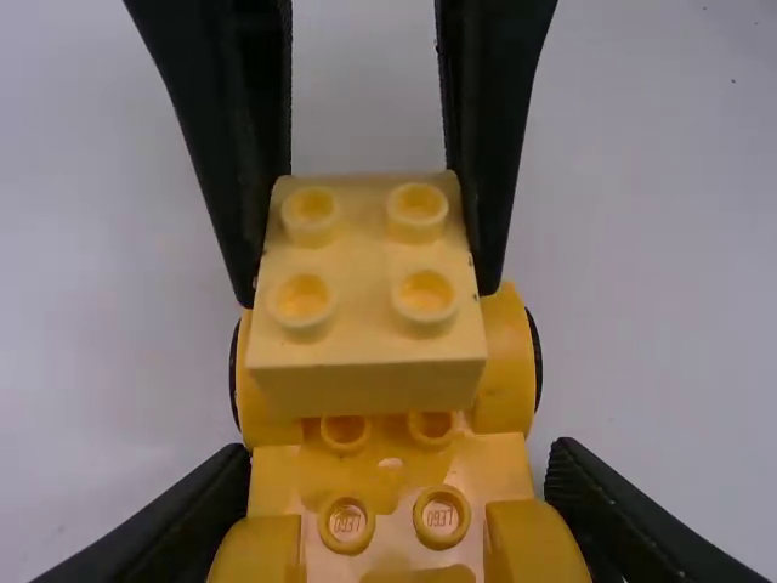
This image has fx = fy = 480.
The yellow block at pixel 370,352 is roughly 3 cm across.
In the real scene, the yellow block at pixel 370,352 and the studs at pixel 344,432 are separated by 3 cm, point to point.
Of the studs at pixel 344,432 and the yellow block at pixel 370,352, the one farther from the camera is the studs.
